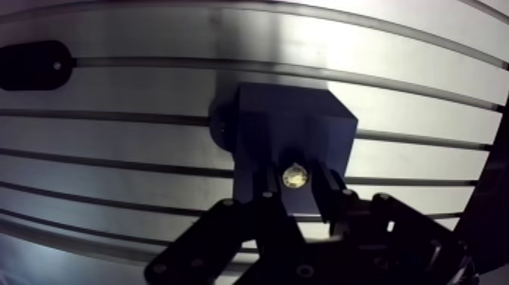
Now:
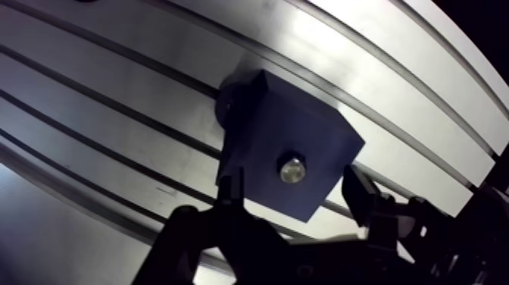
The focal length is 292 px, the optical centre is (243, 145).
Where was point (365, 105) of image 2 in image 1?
[353, 73]
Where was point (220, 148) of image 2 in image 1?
[232, 168]
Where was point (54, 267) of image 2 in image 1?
out of view
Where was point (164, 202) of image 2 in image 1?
hidden
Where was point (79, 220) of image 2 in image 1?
[136, 272]
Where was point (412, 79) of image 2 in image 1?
[391, 26]
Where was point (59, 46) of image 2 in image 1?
[54, 132]
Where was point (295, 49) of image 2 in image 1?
[260, 50]
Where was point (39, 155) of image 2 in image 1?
[79, 229]
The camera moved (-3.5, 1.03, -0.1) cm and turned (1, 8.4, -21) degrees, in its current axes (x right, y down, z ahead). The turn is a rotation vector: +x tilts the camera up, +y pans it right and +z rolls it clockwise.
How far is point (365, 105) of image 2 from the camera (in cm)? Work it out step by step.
In image 1: (353, 73)
Lens distortion: too large to triangulate
Depth ≈ 24.5 cm
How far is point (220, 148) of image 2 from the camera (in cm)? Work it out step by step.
In image 1: (232, 168)
Lens distortion: small
Without the rotation = (232, 168) rotated by (-1, -8.4, 21) degrees = (181, 160)
Shift in x = 181 - 220 = -39 px
Pixels from centre = 181 - 243 = -62 px
Depth = (focal length · move right - pixels from centre · move ahead) / shift = (292 · (-3.5) - (-62) · (-0.1)) / (-39) = (-1022 - 6.2) / (-39) = -1028.2 / (-39) = 26.4 cm
